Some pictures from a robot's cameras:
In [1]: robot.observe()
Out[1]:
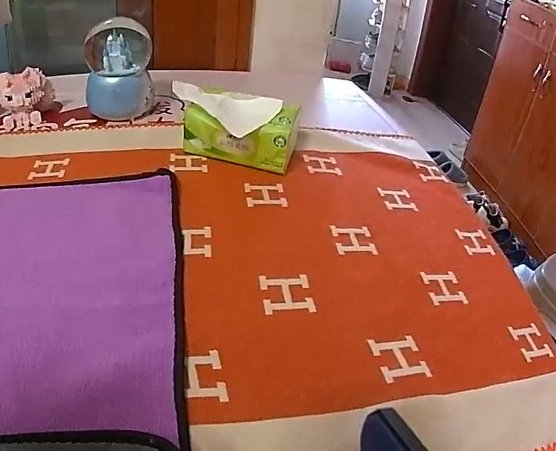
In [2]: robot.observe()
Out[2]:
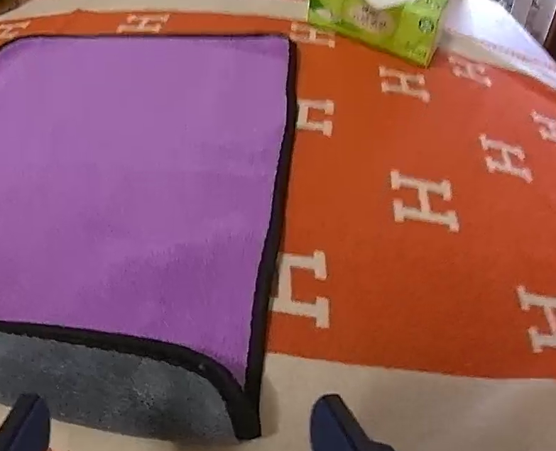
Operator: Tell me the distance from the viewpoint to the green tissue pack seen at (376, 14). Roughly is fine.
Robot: 38 cm.
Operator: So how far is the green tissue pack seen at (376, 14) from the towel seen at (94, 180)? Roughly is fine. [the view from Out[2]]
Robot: 31 cm.
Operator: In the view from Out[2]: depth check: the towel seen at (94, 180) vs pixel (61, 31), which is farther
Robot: Pixel (61, 31).
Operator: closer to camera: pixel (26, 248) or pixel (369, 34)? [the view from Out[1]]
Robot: Pixel (26, 248).
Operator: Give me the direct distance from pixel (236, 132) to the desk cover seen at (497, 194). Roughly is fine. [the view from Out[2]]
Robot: 19 cm.
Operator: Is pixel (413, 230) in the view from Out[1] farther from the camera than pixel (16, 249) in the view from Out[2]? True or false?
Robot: True.
